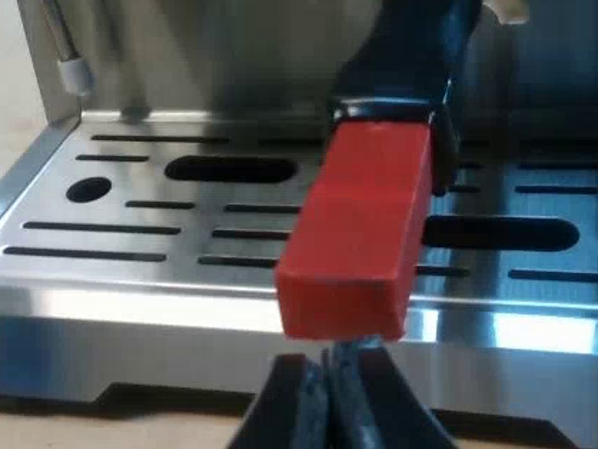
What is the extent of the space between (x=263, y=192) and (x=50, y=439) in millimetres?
124

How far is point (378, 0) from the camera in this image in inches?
13.73

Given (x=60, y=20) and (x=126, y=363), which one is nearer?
(x=126, y=363)

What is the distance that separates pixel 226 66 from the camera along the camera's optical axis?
0.383 m

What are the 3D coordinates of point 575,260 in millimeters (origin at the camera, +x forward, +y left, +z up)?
(287, -91, -12)

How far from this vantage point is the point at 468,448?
11.97 inches

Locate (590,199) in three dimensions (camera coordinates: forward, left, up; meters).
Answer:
(0.312, -0.104, 0.009)

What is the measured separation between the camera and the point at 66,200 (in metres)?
0.361

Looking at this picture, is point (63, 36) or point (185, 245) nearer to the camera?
point (185, 245)

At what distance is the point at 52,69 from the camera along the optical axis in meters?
0.404

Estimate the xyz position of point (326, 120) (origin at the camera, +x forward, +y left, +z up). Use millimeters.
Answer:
(182, -6, 22)

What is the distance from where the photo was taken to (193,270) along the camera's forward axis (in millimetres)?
314

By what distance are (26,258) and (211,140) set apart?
0.095 metres

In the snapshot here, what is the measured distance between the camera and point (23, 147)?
0.518 meters

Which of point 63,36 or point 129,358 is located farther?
point 63,36

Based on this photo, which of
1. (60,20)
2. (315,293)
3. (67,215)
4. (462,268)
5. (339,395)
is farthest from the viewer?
(60,20)

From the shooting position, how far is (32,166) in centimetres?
38.8

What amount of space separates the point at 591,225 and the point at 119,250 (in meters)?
0.171

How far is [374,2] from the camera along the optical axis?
350 millimetres

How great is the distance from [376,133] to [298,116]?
21.4 centimetres

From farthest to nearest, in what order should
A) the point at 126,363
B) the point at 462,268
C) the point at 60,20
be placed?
the point at 60,20
the point at 126,363
the point at 462,268

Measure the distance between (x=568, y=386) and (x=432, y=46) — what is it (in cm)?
12.9

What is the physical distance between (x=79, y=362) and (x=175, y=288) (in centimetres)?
4.6
